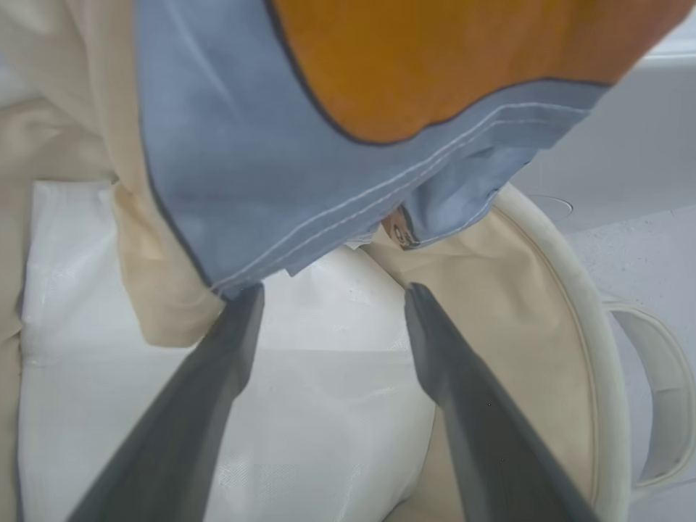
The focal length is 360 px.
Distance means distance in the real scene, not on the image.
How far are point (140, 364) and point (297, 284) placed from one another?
0.110m

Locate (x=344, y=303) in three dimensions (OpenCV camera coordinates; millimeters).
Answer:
(-2, 31, 260)

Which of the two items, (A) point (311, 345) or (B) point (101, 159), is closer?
(B) point (101, 159)

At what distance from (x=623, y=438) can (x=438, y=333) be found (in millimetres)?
136

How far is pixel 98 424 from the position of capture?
20.5 centimetres

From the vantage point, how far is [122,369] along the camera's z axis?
0.218m

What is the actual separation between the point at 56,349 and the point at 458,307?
0.245m

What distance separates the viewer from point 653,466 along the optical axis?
20.8cm

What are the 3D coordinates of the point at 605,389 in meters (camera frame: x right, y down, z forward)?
(0.118, 0.059, 0.163)

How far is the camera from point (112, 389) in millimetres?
213

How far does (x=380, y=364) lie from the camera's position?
0.839ft

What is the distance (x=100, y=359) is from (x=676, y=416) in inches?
14.23

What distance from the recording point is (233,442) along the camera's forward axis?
0.226 meters

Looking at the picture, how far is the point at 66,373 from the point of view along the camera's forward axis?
0.208m

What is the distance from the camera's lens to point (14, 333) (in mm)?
196
